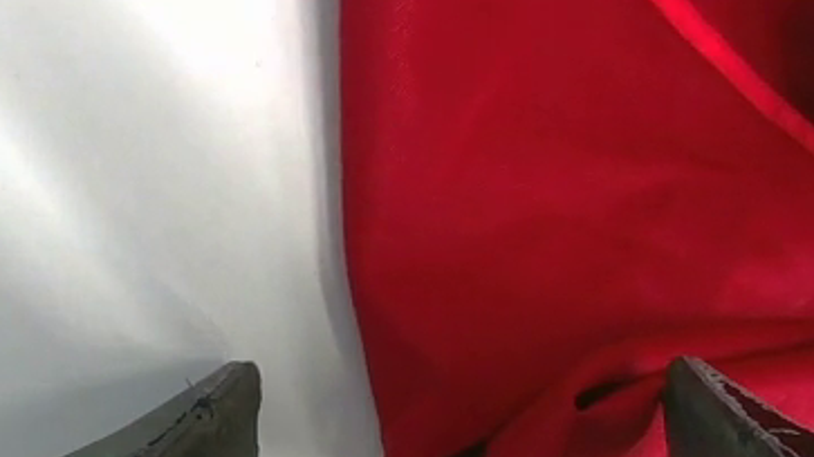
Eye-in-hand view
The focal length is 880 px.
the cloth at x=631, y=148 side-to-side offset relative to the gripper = 0.039m to the right
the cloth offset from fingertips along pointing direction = 0.069m
